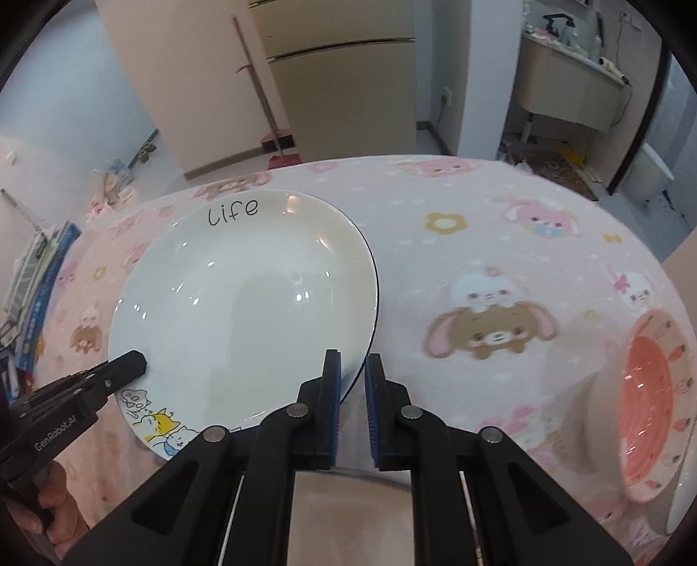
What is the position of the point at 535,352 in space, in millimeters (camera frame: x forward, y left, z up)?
(141, -124, -41)

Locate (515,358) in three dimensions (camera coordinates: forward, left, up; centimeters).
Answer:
(14.2, -10.7, -4.3)

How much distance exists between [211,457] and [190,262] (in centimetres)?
17.4

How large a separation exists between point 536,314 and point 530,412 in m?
0.07

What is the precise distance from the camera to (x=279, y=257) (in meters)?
0.19

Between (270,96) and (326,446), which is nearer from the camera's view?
(326,446)

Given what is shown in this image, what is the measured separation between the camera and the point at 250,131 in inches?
49.46

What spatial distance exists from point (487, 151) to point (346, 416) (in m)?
1.45

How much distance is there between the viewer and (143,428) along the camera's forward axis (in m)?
0.12

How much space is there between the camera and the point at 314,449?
6.7 cm

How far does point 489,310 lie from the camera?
16.0cm

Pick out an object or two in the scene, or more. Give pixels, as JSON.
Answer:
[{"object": "pink bowl", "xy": [654, 405]}]

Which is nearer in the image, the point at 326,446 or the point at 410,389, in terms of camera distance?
the point at 326,446

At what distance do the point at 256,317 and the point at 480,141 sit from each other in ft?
4.51

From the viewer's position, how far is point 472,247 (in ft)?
0.60

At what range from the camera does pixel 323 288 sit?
0.549ft

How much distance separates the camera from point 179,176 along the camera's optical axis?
1615mm
